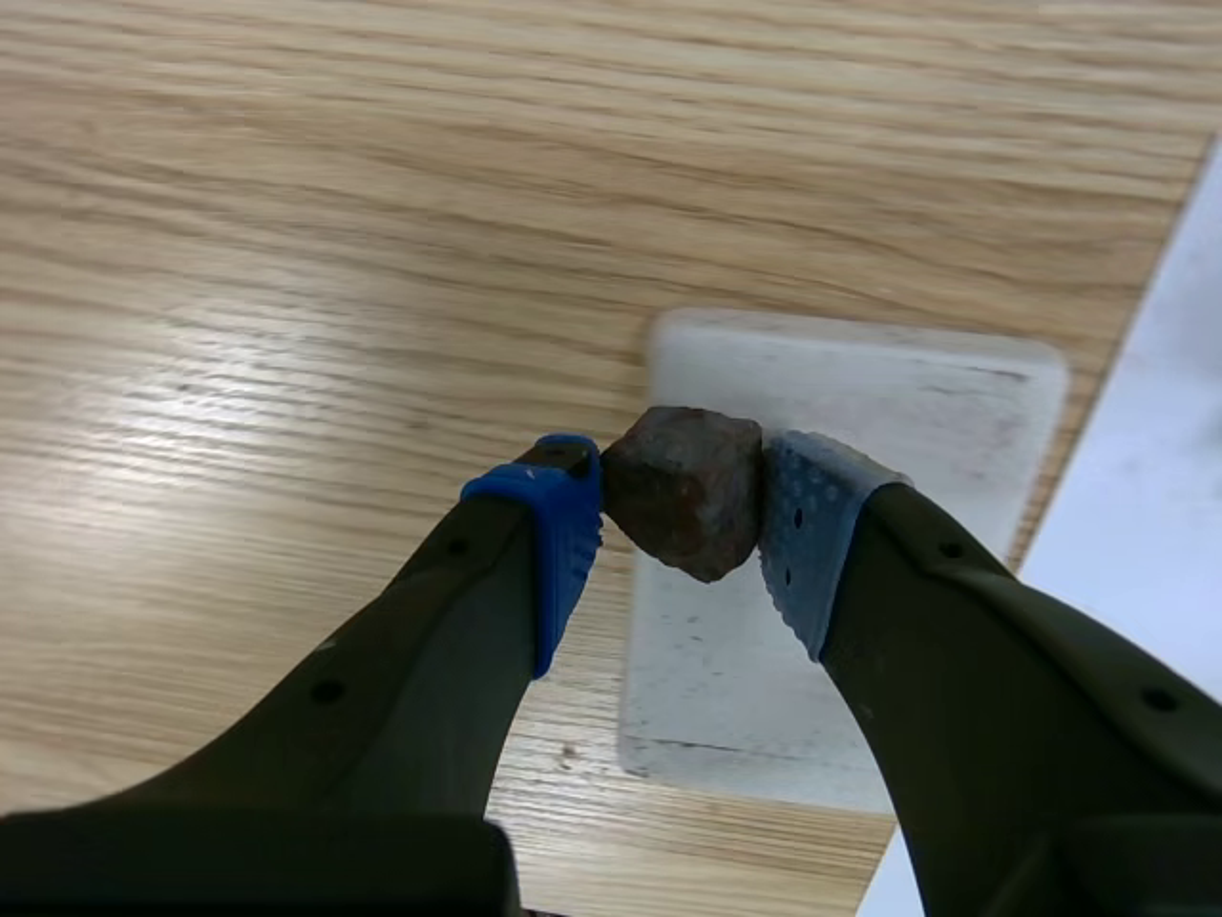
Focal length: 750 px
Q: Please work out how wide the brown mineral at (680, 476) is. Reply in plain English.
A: 28 millimeters or so.
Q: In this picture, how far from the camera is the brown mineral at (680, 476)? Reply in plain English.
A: That's 123 millimeters.
